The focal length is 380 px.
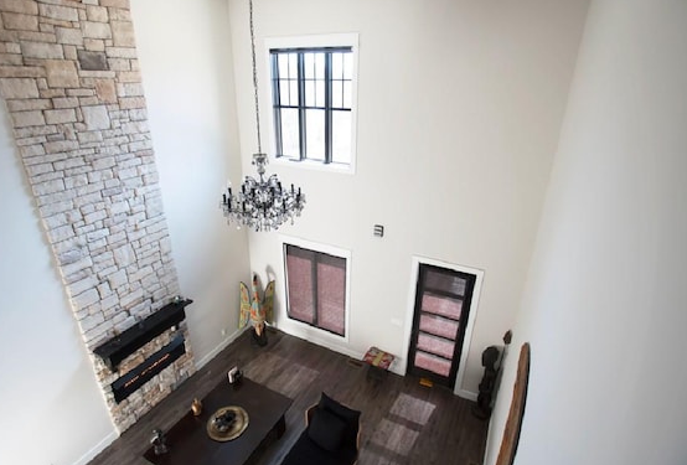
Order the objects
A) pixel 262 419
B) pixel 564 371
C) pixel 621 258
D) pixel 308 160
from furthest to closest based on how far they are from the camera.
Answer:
1. pixel 308 160
2. pixel 262 419
3. pixel 564 371
4. pixel 621 258

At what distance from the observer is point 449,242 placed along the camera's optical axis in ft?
17.3

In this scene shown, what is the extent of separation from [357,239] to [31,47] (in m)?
4.46

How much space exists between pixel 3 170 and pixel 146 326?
2569mm

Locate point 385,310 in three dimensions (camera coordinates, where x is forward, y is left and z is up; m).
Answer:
(6.18, -0.67, -1.26)

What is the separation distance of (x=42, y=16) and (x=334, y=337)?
5.93 metres

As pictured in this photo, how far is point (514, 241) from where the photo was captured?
486cm

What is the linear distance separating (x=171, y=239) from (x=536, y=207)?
499 cm

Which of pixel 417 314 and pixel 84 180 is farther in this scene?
pixel 417 314

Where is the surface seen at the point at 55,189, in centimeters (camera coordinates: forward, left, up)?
(403, 310, 47)

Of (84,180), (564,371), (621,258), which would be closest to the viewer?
(621,258)

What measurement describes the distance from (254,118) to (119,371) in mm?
4159

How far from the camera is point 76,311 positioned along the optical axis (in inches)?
177

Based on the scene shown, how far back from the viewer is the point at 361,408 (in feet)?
19.3

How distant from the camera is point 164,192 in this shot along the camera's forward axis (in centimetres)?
534

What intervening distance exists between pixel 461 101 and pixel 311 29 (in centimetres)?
231

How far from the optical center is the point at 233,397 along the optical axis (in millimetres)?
5428

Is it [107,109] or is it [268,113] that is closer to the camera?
[107,109]

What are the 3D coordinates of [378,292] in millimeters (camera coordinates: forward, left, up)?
(6120, -565, -951)

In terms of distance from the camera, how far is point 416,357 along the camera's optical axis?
6.31 metres

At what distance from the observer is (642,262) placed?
130 centimetres

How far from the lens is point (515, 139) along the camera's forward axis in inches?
176
